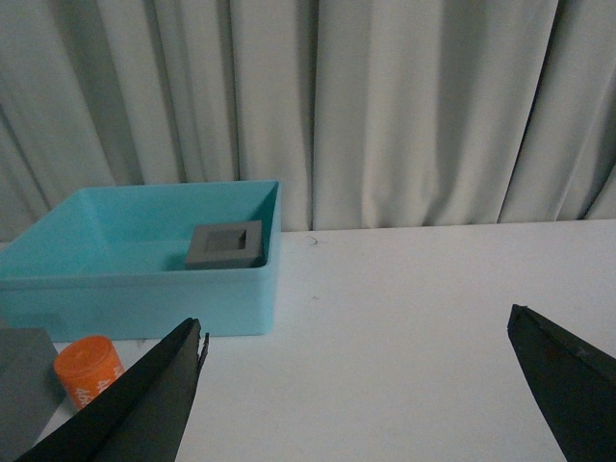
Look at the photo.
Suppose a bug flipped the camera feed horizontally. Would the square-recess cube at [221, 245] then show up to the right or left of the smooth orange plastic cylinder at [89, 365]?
left
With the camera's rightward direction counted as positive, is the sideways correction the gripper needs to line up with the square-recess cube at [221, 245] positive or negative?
negative
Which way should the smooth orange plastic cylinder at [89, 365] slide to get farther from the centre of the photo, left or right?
left
